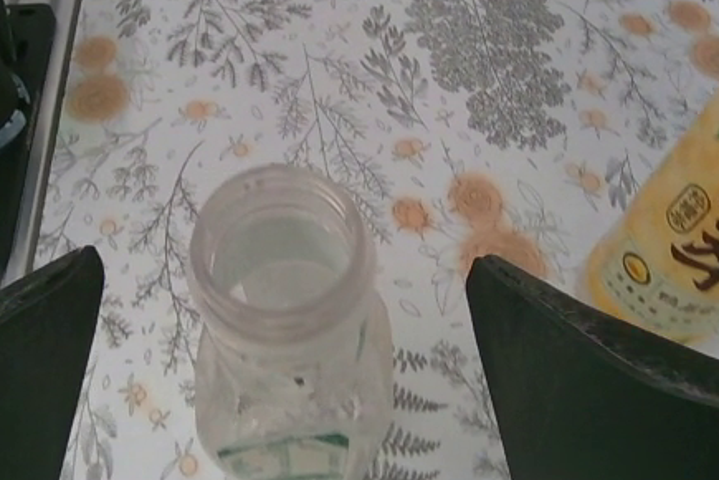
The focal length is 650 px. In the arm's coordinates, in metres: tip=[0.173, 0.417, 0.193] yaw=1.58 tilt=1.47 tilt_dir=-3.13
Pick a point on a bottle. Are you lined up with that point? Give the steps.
Bottle: at (281, 444)
Going straight down, the gripper lands at: (294, 448)
Error right in the picture ~ -0.002 m
Error up in the picture ~ -0.024 m
Picture right, in the arm's axes = (cos(yaw), sin(yaw)) = (cos(1.58), sin(1.58)) = (-0.009, 1.000)
Picture up, in the arm's axes = (-sin(yaw), cos(yaw)) = (-1.000, -0.009)
Move = error right * picture right + error up * picture up = -0.002 * (-0.009, 1.000) + (-0.024) * (-1.000, -0.009) = (0.024, -0.002) m
Goal = tip + move = (0.173, 0.417) + (0.024, -0.002) = (0.197, 0.415) m
Distance to move = sqrt(0.024**2 + (-0.002)**2) = 0.024 m
Lined up (within 0.02 m)? 0.024 >= 0.02, so no
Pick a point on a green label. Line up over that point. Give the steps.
Green label: at (308, 464)
Going straight down, the gripper lands at: (294, 448)
Error right in the picture ~ 0.006 m
Error up in the picture ~ -0.025 m
Picture right, in the arm's axes = (cos(yaw), sin(yaw)) = (cos(1.58), sin(1.58)) = (-0.009, 1.000)
Picture up, in the arm's axes = (-sin(yaw), cos(yaw)) = (-1.000, -0.009)
Move = error right * picture right + error up * picture up = 0.006 * (-0.009, 1.000) + (-0.025) * (-1.000, -0.009) = (0.025, 0.006) m
Goal = tip + move = (0.173, 0.417) + (0.025, 0.006) = (0.198, 0.423) m
Distance to move = sqrt(0.025**2 + 0.006**2) = 0.026 m
Lined up to begin with (within 0.02 m)? 0.026 >= 0.02, so no
